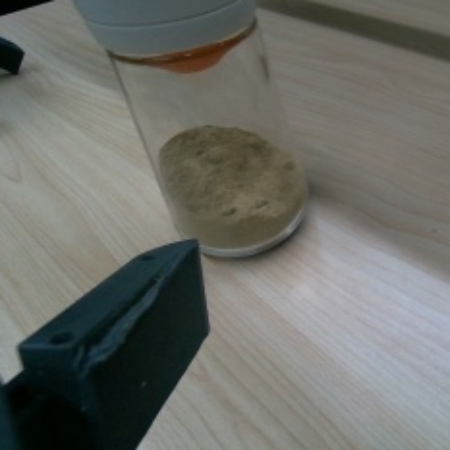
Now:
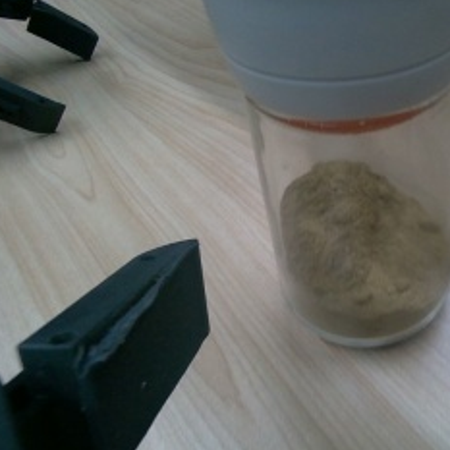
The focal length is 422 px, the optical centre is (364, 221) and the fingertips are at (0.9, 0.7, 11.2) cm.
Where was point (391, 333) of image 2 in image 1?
[256, 242]
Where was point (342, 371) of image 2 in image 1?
[221, 277]
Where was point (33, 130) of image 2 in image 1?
out of view
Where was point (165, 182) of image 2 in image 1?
[84, 163]
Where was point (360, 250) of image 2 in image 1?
[230, 182]
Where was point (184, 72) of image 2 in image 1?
[105, 79]
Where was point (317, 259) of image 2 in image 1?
[193, 187]
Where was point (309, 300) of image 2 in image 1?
[185, 215]
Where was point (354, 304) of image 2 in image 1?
[220, 215]
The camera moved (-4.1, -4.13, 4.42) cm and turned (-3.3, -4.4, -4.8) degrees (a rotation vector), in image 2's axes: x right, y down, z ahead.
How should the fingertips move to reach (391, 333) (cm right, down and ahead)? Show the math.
Match in image 1: (256, 242)
Lens distortion: small
With the camera's turn undone = (256, 242) rotated by (3.3, 4.4, 4.8) degrees = (290, 210)
Shift in y = 210 - 333 = -123 px
Pixels from centre = 210 - 221 = -11 px
Depth = (focal length · move down - pixels from centre · move ahead) / shift = (422 · (-4.13) - (-11) · 4.42) / (-123) = (-1742.86 - (-48.62)) / (-123) = -1694.24 / (-123) = 13.8 cm
Right of the camera = (x - centre x) · depth / focal length = (391 - 364) · 13.8 / 422 = 0.9 cm
Down from the camera = (y - centre y) · depth / focal length = (333 - 221) · 13.8 / 422 = 3.7 cm
Offset = (right, down, depth) - fingertips = (0.9, 3.7, 13.8) - (0.9, 0.7, 11.2) = (0.0, 3.0, 2.6) cm
Between the fingers? no
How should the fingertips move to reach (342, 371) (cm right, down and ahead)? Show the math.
Match in image 1: (221, 277)
Lens distortion: small
With the camera's turn undone = (221, 277) rotated by (3.3, 4.4, 4.8) degrees = (254, 241)
Shift in y = 241 - 371 = -130 px
Pixels from centre = 241 - 221 = 20 px
Depth = (focal length · move down - pixels from centre · move ahead) / shift = (422 · (-4.13) - 20 · 4.42) / (-130) = (-1742.86 - 88.4) / (-130) = -1831.26 / (-130) = 14.1 cm
Right of the camera = (x - centre x) · depth / focal length = (342 - 364) · 14.1 / 422 = -0.7 cm
Down from the camera = (y - centre y) · depth / focal length = (371 - 221) · 14.1 / 422 = 5.0 cm
Offset = (right, down, depth) - fingertips = (-0.7, 5.0, 14.1) - (0.9, 0.7, 11.2) = (-1.6, 4.3, 2.9) cm
Between the fingers? no
